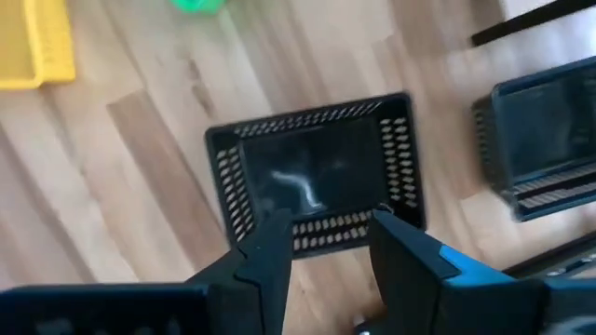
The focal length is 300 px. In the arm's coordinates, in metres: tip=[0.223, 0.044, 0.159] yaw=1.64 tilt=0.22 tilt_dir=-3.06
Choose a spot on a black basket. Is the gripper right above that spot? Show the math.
Black basket: at (317, 177)
Spot straight below the gripper: (315, 163)
Error right in the image ≈ 0.002 m
Error up in the image ≈ -0.013 m
Image right, in the arm's axes = (cos(yaw), sin(yaw)) = (cos(1.64), sin(1.64)) = (-0.069, 0.998)
Image up, in the arm's axes = (-sin(yaw), cos(yaw)) = (-0.998, -0.069)
Move = error right · image right + error up · image up = 0.002 · (-0.069, 0.998) + (-0.013) · (-0.998, -0.069) = (0.013, 0.003) m
Target = tip + move = (0.223, 0.044) + (0.013, 0.003) = (0.236, 0.047) m
Distance to move = √(0.013² + 0.003²) = 0.013 m
Lined up (within 0.02 m)? 0.013 < 0.02, so yes
